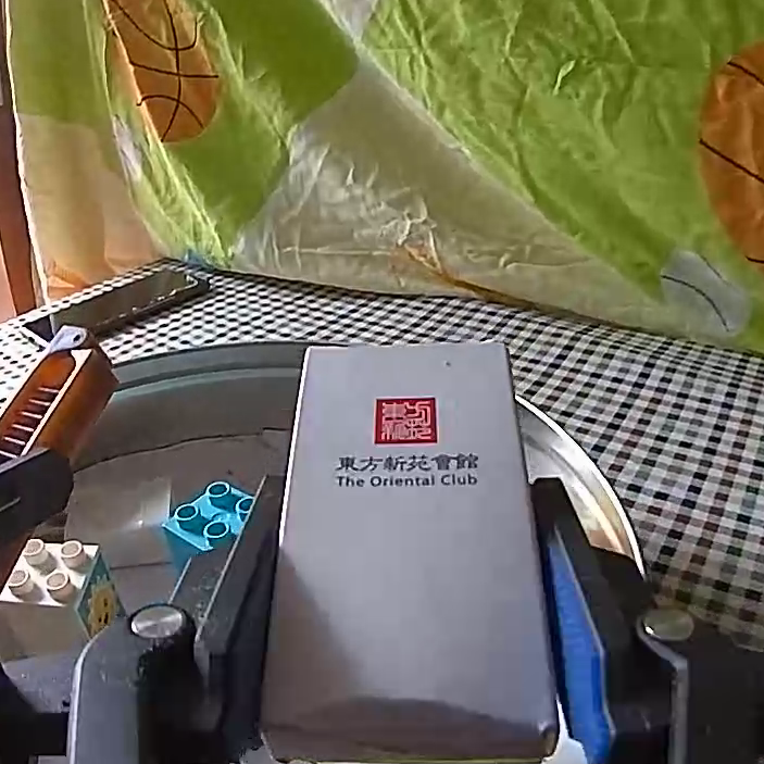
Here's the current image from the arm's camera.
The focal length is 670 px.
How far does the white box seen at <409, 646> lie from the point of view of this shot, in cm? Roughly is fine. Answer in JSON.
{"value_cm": 9}

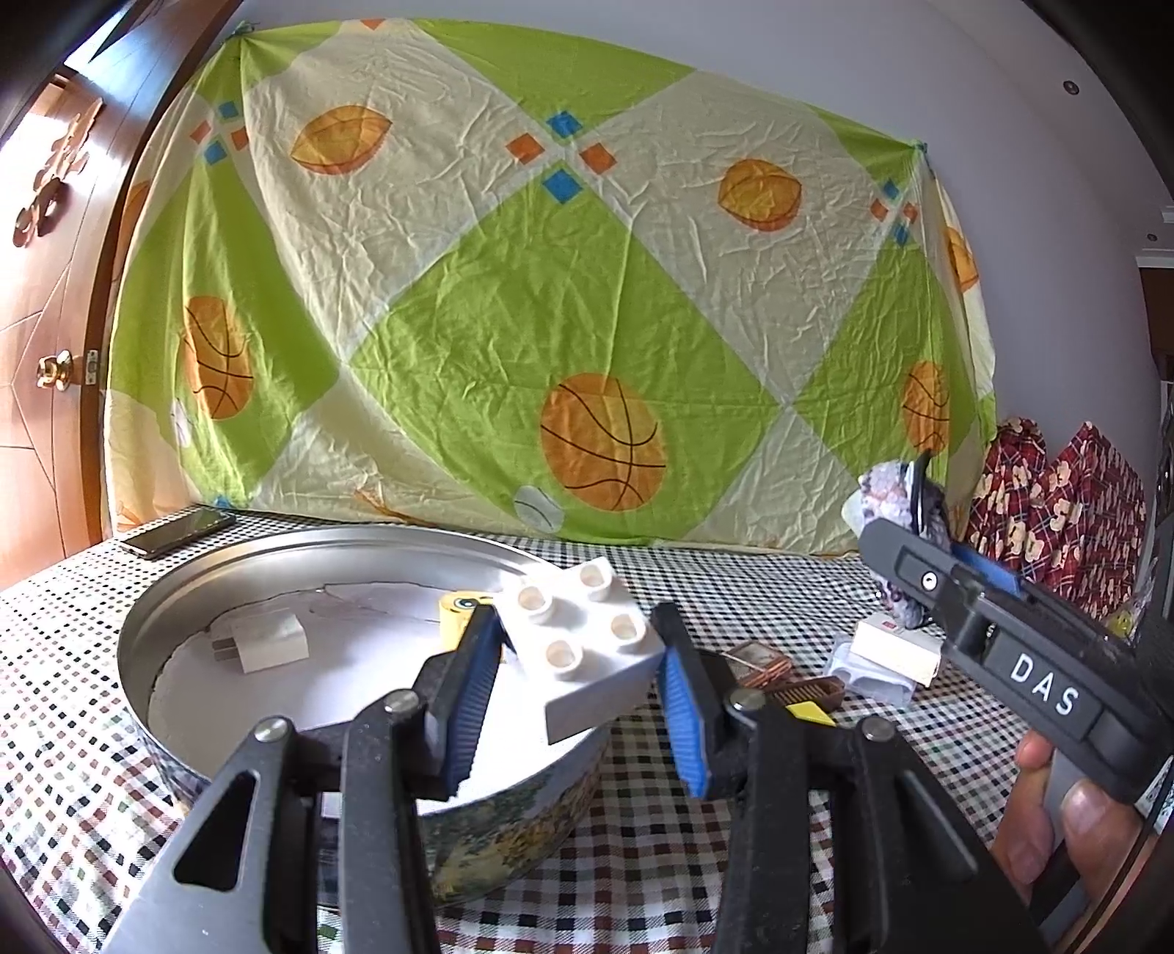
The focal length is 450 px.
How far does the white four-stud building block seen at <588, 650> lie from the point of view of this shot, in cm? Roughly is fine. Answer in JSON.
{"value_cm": 10}

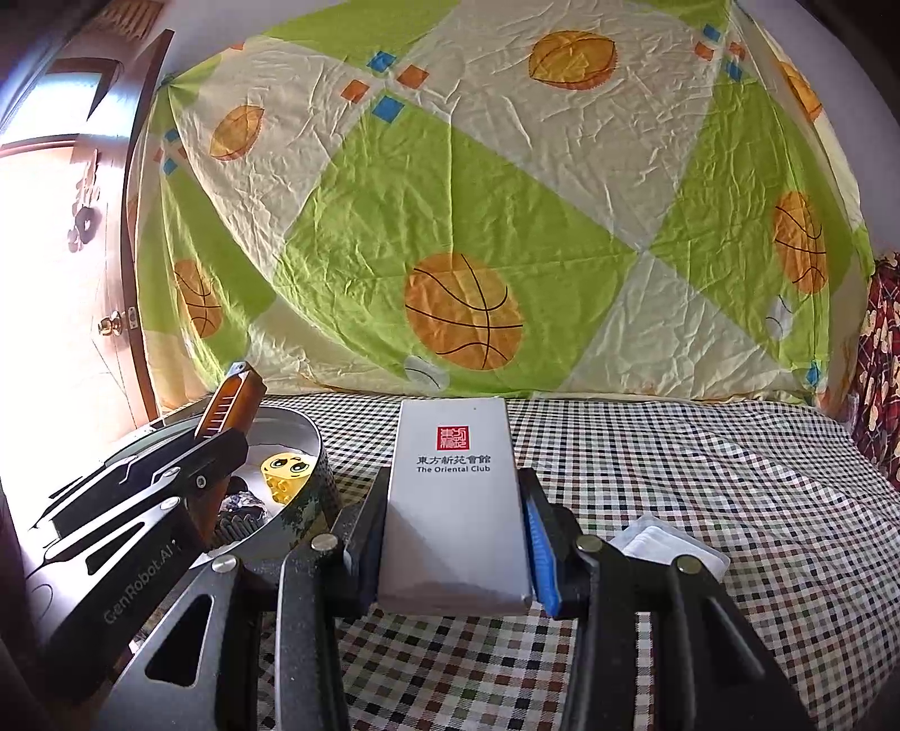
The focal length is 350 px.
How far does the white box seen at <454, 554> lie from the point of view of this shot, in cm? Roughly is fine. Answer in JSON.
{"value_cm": 9}

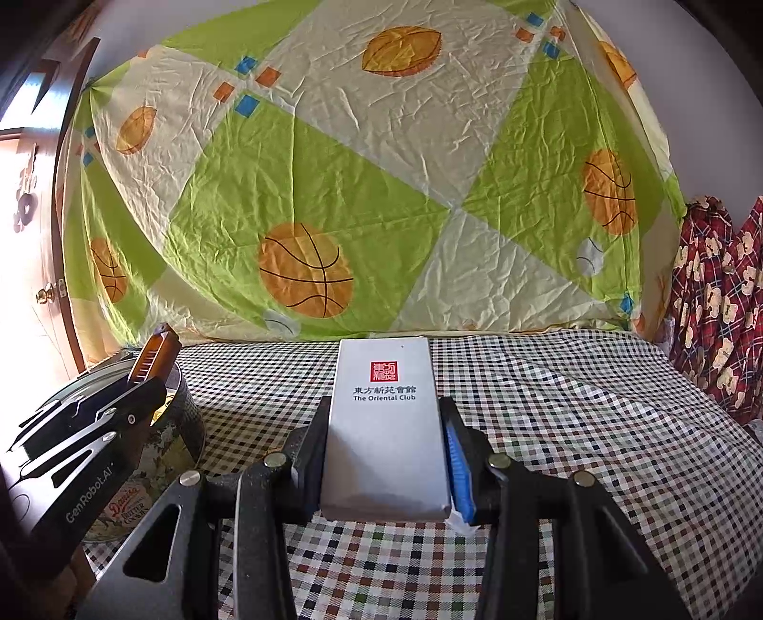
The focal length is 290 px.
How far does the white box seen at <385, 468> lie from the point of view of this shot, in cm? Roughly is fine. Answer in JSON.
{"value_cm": 9}

